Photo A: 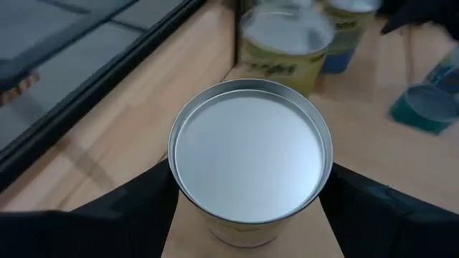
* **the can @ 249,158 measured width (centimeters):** 6.4
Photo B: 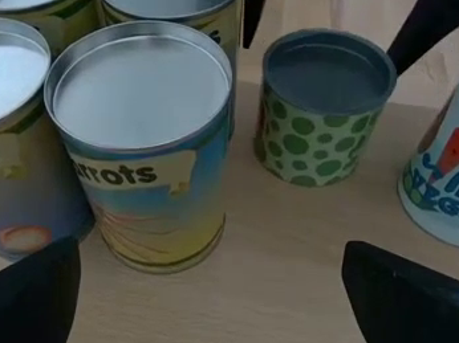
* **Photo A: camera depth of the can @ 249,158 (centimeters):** 9.0
